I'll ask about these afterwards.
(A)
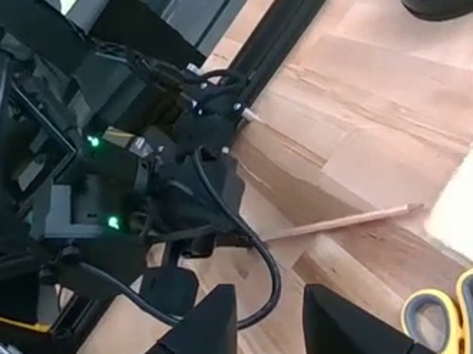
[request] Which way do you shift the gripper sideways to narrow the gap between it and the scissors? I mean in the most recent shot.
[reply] Right
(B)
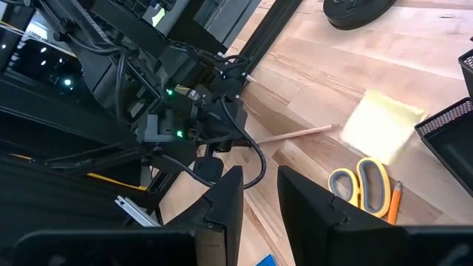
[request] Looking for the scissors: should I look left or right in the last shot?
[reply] Right
